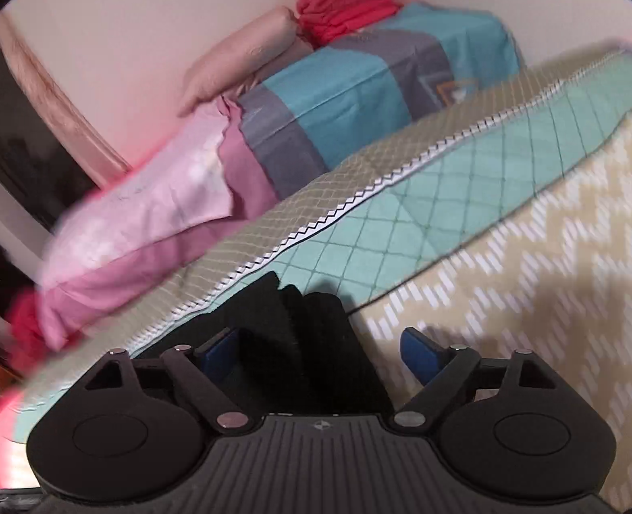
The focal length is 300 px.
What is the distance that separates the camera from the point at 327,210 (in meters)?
0.243

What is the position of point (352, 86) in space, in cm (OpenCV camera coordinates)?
(7.9, -37.8, 58.6)

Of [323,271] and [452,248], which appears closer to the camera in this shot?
[452,248]

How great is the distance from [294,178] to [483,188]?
0.562m

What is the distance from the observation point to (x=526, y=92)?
0.207 meters

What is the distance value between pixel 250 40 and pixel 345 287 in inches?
34.75

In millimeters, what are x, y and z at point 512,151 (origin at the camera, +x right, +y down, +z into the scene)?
(147, -80, 180)

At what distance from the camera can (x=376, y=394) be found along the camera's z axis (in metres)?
0.127

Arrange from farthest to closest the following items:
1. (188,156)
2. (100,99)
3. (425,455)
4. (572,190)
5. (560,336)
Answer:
(100,99) > (188,156) > (572,190) > (560,336) > (425,455)

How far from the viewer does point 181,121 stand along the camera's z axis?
0.873 metres

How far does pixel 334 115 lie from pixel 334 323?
0.575m

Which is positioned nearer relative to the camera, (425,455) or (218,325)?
(425,455)

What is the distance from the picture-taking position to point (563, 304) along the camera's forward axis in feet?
0.393

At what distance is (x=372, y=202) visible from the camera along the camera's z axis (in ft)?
0.725

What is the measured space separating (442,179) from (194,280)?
0.248 m

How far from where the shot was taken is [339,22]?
32.34 inches

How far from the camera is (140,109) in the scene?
1011mm

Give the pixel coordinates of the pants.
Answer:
(305, 332)
